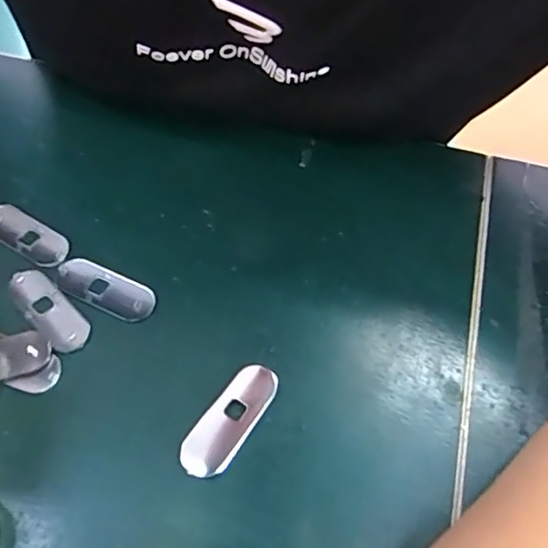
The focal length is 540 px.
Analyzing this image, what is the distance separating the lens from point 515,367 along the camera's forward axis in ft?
0.78

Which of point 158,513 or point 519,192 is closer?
point 158,513

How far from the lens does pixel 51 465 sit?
216mm

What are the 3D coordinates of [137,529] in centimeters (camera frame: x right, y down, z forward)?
(-5.0, 9.5, 20.3)

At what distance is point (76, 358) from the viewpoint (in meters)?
0.24

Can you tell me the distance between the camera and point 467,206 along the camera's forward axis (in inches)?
11.39

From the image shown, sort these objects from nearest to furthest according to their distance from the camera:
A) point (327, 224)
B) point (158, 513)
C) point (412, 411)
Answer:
point (158, 513) → point (412, 411) → point (327, 224)

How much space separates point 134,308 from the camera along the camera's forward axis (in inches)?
9.99

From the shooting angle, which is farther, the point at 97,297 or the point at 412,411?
the point at 97,297

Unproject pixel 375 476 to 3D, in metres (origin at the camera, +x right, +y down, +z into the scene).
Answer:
(0.041, 0.083, 0.219)

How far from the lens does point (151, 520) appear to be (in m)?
0.20

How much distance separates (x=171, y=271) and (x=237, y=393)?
72 mm

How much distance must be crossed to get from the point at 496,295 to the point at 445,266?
2.8 centimetres

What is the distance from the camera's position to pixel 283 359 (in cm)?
24.0

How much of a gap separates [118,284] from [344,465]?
13.2cm

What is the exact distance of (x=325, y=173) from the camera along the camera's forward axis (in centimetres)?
30.2

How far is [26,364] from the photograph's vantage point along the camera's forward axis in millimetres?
236

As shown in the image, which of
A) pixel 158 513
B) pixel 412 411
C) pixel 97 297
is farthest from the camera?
pixel 97 297

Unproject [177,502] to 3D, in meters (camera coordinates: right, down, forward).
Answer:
(-0.036, 0.087, 0.207)

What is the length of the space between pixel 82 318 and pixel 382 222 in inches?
6.17

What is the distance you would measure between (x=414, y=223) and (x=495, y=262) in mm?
46

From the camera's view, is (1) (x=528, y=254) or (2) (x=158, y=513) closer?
(2) (x=158, y=513)
